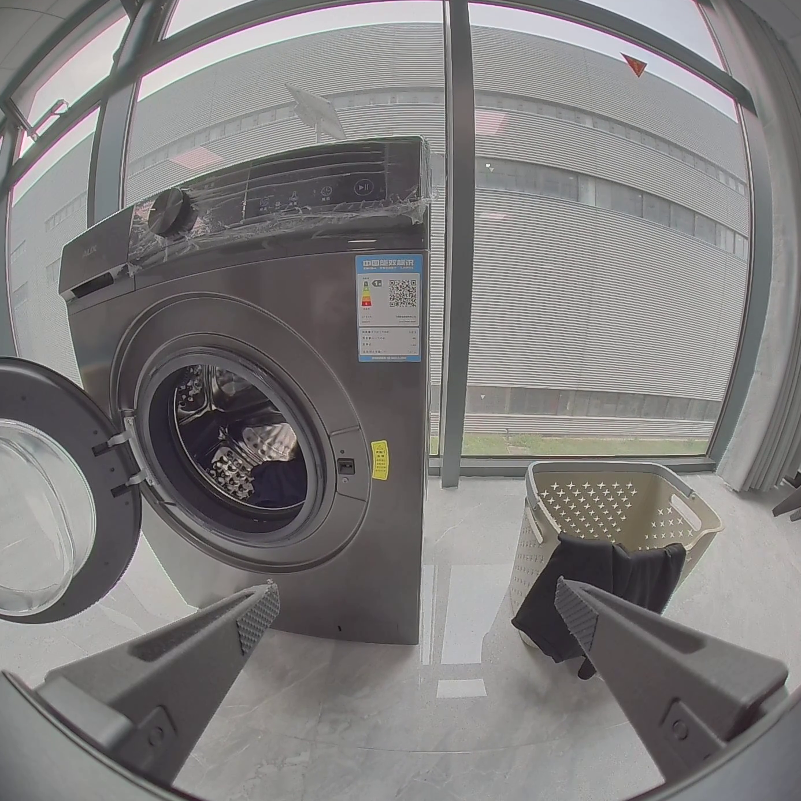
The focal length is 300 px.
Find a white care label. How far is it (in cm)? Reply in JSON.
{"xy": [390, 281], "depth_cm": 27.6}
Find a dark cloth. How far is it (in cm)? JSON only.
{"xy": [640, 577], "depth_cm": 38.7}
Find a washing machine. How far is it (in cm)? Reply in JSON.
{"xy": [247, 312], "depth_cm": 29.8}
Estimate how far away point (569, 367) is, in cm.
108.9
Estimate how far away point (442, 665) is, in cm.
53.5
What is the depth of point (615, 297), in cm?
95.7
